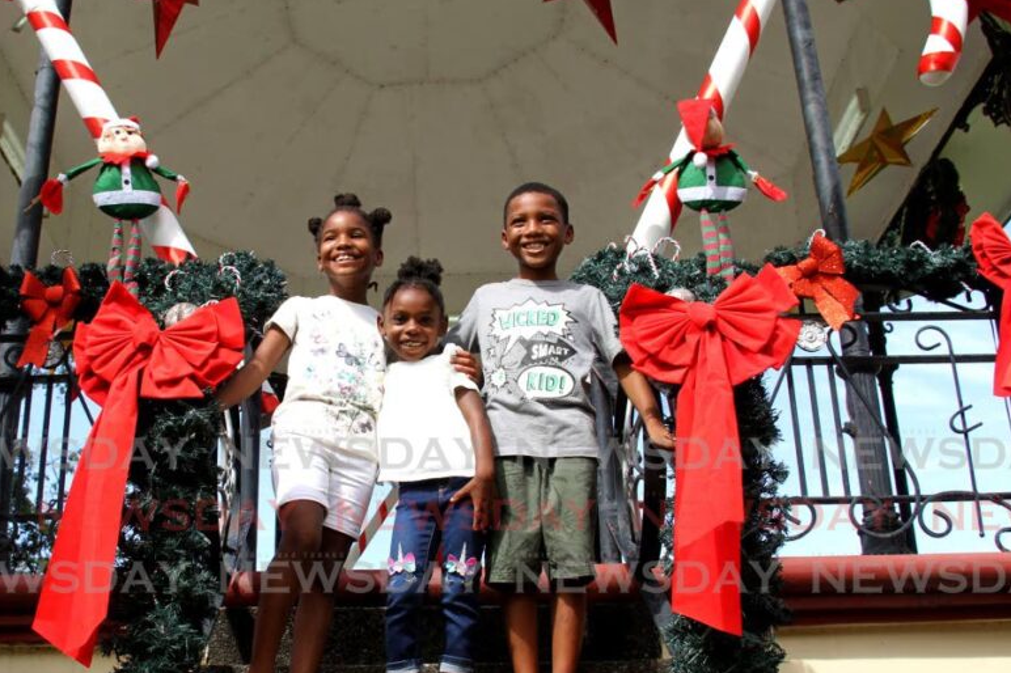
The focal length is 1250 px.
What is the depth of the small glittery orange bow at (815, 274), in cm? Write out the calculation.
Edge pixels: (796, 262), (855, 319)
True size ≈ 22.9 cm
Apparent size = √((855 − 796)² + (319 − 262)²) = 82 px
Depth = focal length × true size / apparent size = 1250 × 22.9 / 82 = 349.1 cm
